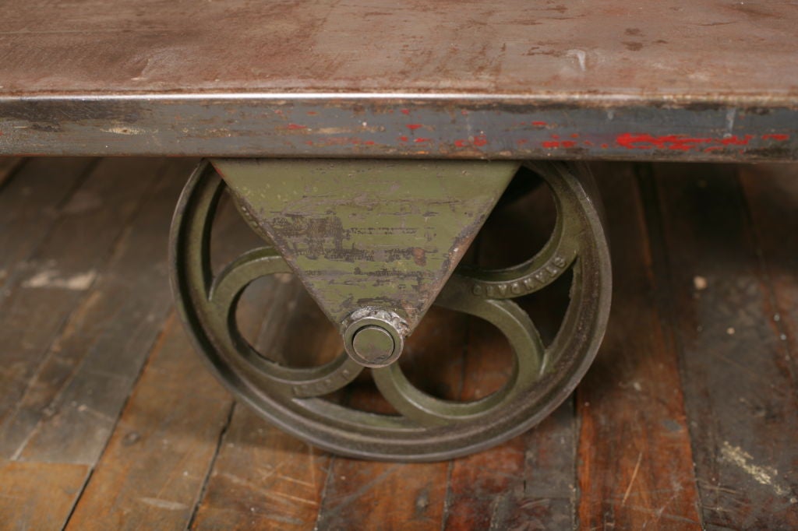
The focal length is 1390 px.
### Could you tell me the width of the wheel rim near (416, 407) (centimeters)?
24.9

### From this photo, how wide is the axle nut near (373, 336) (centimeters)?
3.5

